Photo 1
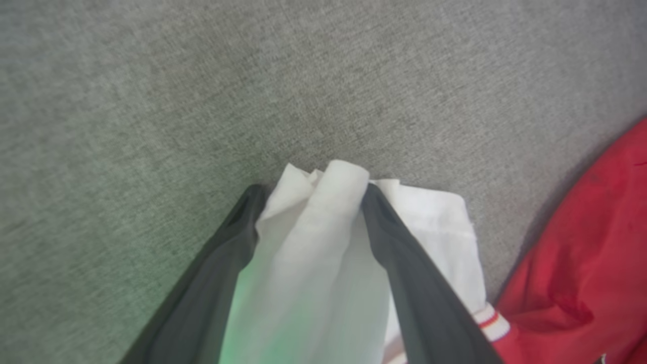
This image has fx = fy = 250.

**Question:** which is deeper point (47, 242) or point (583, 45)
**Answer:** Point (583, 45).

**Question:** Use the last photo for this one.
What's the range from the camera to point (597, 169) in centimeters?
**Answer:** About 11.6 cm.

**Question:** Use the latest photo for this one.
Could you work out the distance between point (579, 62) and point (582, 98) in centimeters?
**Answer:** About 1.6 cm.

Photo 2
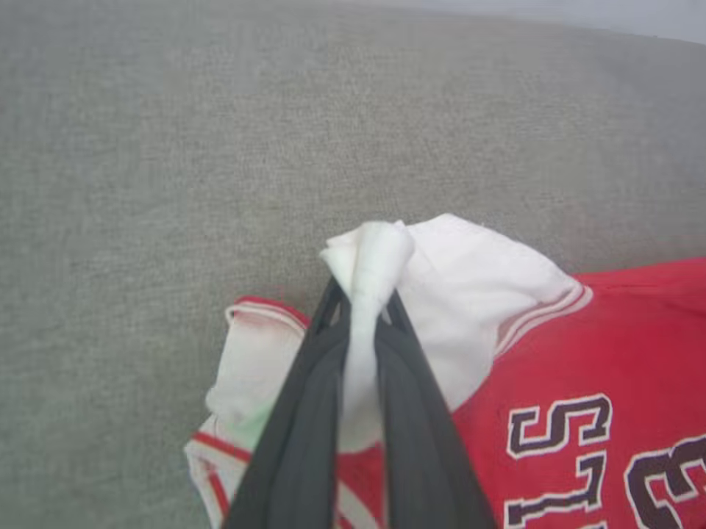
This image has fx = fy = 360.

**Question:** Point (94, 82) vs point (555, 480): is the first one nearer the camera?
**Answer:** No.

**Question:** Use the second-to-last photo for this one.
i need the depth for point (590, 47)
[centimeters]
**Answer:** About 10.7 cm.

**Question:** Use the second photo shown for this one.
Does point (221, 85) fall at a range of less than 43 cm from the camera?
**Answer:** Yes.

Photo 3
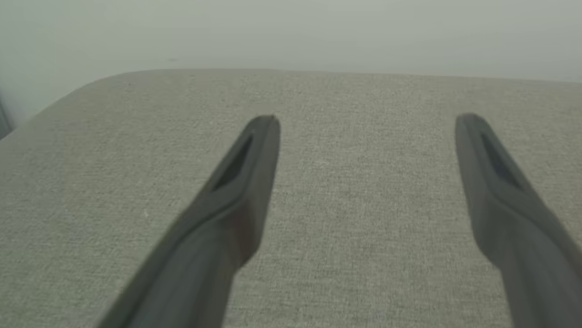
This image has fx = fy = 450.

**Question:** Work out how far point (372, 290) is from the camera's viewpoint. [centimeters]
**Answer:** About 26.1 cm.

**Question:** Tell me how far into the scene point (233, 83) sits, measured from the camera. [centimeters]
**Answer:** About 51.0 cm.

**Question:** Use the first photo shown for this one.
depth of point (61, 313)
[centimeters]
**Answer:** About 8.3 cm.

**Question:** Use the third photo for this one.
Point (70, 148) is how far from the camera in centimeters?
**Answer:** About 42.5 cm.

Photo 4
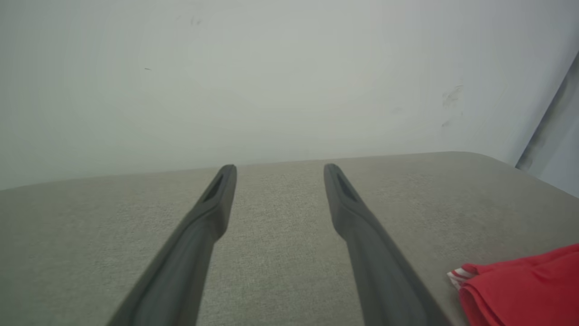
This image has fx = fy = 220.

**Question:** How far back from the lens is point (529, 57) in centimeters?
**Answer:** About 68.1 cm.

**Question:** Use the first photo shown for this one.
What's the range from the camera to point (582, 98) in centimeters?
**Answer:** About 11.0 cm.

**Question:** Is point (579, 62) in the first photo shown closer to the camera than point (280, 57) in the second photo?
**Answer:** Yes.

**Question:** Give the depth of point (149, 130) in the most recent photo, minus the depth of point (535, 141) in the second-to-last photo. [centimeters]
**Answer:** 16.5 cm.

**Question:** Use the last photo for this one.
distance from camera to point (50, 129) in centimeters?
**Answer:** About 46.4 cm.

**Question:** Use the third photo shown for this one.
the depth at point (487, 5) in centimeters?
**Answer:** About 57.2 cm.

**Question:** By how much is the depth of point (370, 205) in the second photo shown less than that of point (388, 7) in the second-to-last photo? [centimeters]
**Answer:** 40.3 cm.

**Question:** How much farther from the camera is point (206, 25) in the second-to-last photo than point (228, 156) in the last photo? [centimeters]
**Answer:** 12.0 cm.

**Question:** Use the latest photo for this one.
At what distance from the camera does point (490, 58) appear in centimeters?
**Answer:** About 64.6 cm.

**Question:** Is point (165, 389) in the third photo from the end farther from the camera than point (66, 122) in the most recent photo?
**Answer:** No.

